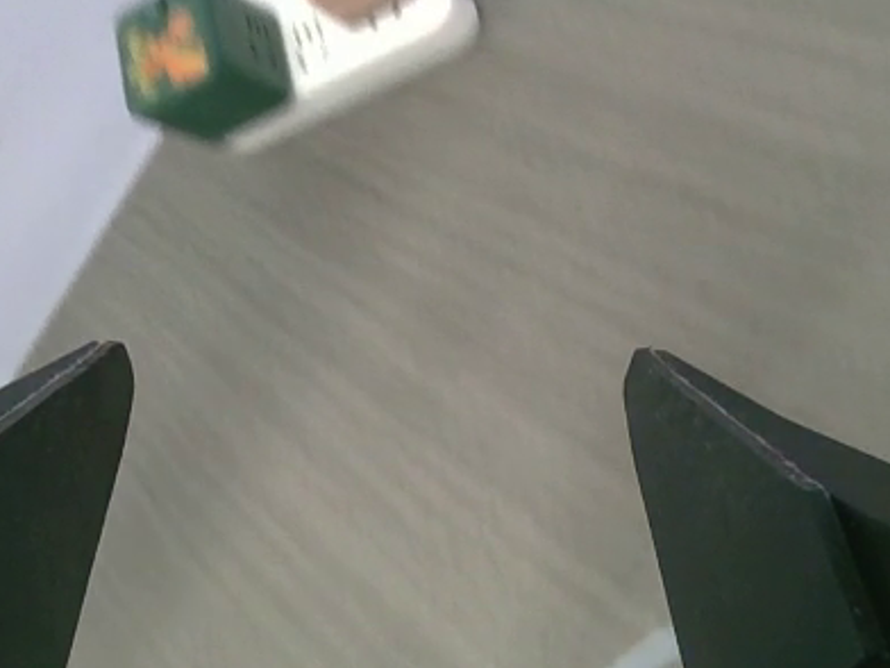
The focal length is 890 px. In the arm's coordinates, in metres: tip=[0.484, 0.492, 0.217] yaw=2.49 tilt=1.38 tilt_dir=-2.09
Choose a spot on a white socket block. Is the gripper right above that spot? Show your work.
White socket block: pixel (343, 64)
Going straight down, the gripper lands at: (687, 538)
Gap right in the image ≈ -0.119 m
Gap up in the image ≈ 0.220 m
Image right, in the arm's axes = (cos(yaw), sin(yaw)) = (cos(2.49), sin(2.49)) = (-0.795, 0.606)
Image up, in the arm's axes = (-sin(yaw), cos(yaw)) = (-0.606, -0.795)
Move = gap right * image right + gap up * image up = -0.119 * (-0.795, 0.606) + 0.220 * (-0.606, -0.795) = (-0.039, -0.247) m
Goal = tip + move = (0.484, 0.492) + (-0.039, -0.247) = (0.445, 0.245) m
Distance to move = sqrt((-0.039)^2 + (-0.247)^2) = 0.250 m
Lined up (within 0.02 m)? 0.250 >= 0.02, so no
